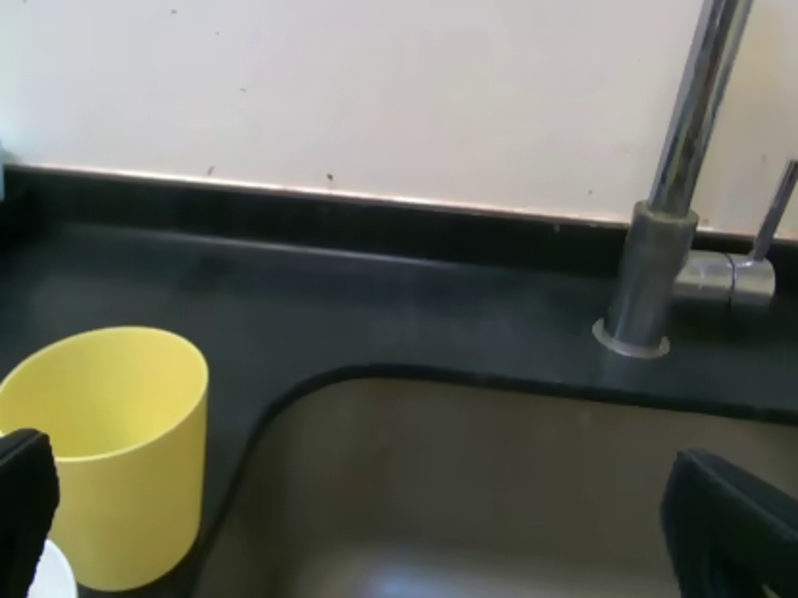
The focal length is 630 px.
(1) How far apart are the jaw tips and the faucet at <697, 158> in inches? No need to be exact. Tell me briefly.
Solution: From the end effector fingertips to the faucet at <697, 158> it is 13 inches.
